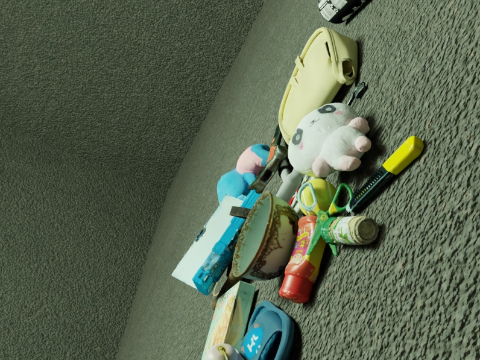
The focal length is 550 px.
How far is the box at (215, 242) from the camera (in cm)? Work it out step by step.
Opposite edges: (252, 190), (190, 286)
Actual span across the view ≈ 25.7 cm
Span in the image = sqrt((252 - 190)^2 + (286 - 190)^2) = 114 px
Depth = focal length * actual span / span in the image = 550 * 25.7 / 114 = 124.0 cm
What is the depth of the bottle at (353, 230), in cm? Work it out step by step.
Opposite edges: (321, 230), (378, 230)
Actual span across the view ≈ 7.9 cm
Span in the image = 378 - 321 = 57 px
Depth = focal length * actual span / span in the image = 550 * 7.9 / 57 = 76.2 cm
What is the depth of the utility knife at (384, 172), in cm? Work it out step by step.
Opposite edges: (348, 211), (421, 139)
Actual span across the view ≈ 14.1 cm
Span in the image = sqrt((421 - 348)^2 + (211 - 139)^2) = 103 px
Depth = focal length * actual span / span in the image = 550 * 14.1 / 103 = 75.3 cm
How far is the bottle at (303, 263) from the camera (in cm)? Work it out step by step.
Opposite edges: (316, 215), (292, 301)
Actual span across the view ≈ 13.9 cm
Span in the image = sqrt((316 - 292)^2 + (301 - 215)^2) = 89 px
Depth = focal length * actual span / span in the image = 550 * 13.9 / 89 = 85.9 cm
